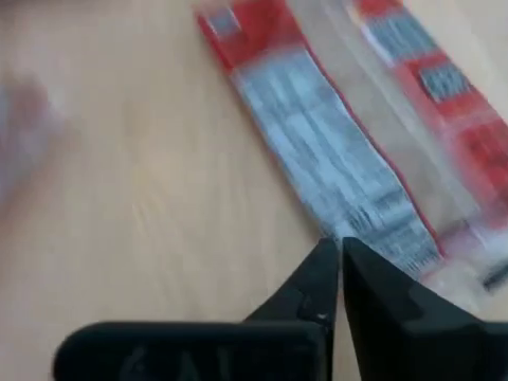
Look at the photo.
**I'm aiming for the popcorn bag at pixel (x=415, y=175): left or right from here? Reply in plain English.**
To bring the tool in line with the popcorn bag at pixel (x=415, y=175), nudge it right.

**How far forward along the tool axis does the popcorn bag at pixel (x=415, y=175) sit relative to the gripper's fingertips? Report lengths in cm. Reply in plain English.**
The forward distance from the fingertips along the gripper's pointing direction to the popcorn bag at pixel (x=415, y=175) is 3.7 cm.

